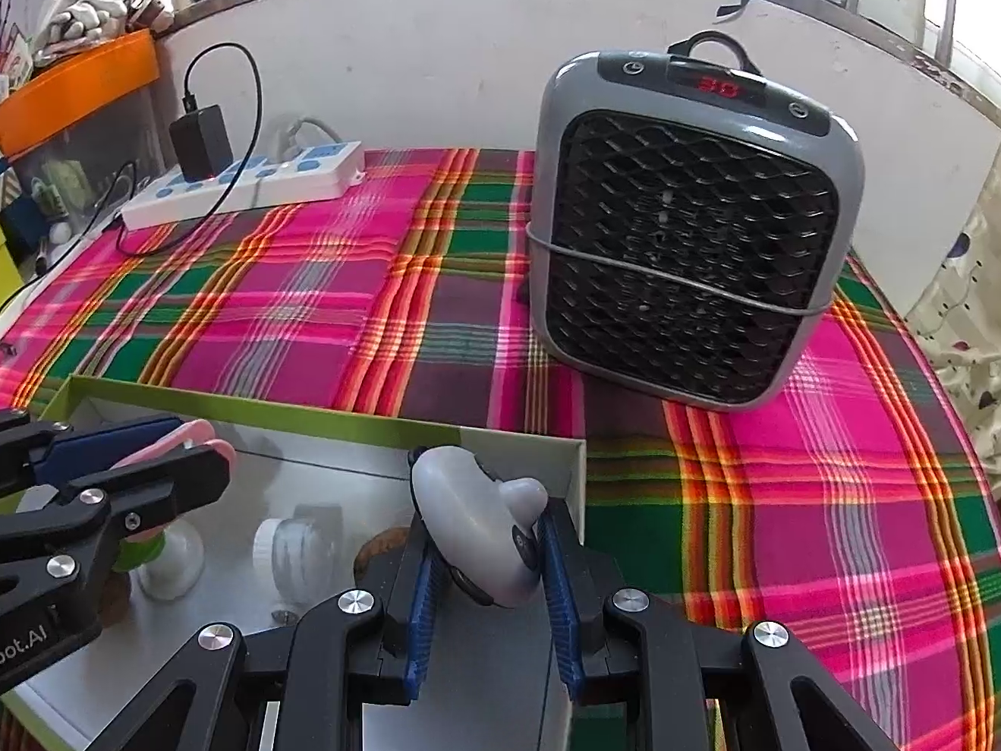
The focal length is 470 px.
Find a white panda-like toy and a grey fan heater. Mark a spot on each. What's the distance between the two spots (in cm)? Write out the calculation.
White panda-like toy: at (479, 521), depth ≈ 9.7 cm
Grey fan heater: at (698, 195), depth ≈ 12.3 cm
Difference across the image ≈ 11.0 cm
Depth difference = 12.3 − 9.7 = 2.6 cm
Straight-line distance = √(difference across the image² + depth difference²) = √(11.0² + 2.6²) = 11.3 cm
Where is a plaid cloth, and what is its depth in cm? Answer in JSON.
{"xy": [837, 510], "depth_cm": 15.0}
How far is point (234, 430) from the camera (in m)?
0.163
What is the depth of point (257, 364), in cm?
20.9
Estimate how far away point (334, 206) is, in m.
0.324
